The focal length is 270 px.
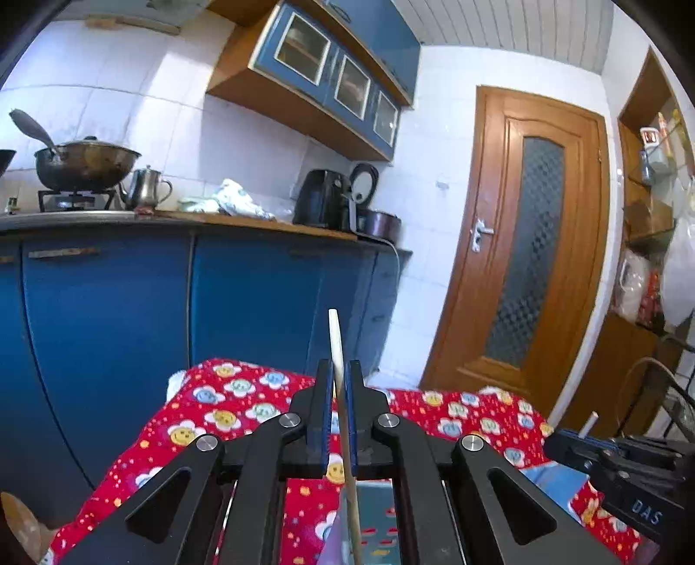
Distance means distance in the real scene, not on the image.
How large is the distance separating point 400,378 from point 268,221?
1347 mm

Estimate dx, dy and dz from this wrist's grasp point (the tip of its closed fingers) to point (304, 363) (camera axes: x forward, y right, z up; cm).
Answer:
(83.8, -13.8, -20.7)

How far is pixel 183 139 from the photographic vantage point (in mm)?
762

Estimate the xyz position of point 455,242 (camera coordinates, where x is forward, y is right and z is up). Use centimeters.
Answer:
(137.4, 63.1, 30.5)

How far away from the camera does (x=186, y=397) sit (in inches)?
10.64

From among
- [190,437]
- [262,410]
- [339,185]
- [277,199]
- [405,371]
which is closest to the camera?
[190,437]

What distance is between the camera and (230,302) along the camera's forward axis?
0.623 meters

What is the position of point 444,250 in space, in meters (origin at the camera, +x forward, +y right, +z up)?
(1.414, 0.575, 0.264)

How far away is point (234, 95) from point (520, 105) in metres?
1.524

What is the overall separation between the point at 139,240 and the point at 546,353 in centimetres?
171.2

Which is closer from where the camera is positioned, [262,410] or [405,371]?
[262,410]

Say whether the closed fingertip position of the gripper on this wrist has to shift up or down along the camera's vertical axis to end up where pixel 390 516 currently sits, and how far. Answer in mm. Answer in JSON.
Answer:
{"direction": "down", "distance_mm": 94}

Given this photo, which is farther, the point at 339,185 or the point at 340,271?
the point at 339,185

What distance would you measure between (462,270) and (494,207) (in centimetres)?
39.6

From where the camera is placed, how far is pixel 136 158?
460mm

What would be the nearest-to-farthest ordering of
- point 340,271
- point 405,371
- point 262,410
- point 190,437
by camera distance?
point 190,437 < point 262,410 < point 340,271 < point 405,371

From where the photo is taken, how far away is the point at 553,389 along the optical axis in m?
1.093

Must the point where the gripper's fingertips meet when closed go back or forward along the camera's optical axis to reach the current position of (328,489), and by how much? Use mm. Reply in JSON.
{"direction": "forward", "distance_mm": 72}

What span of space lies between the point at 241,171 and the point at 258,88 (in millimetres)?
392

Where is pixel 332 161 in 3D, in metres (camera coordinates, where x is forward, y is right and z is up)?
(1.483, -0.052, 0.827)

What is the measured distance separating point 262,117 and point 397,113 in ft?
2.872

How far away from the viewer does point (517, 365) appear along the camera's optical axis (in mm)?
1232

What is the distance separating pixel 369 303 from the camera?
1.282 metres

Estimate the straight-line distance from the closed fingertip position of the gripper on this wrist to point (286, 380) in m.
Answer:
0.269

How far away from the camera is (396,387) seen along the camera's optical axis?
1.551 meters

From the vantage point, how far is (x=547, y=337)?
1119mm

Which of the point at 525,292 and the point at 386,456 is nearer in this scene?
the point at 386,456
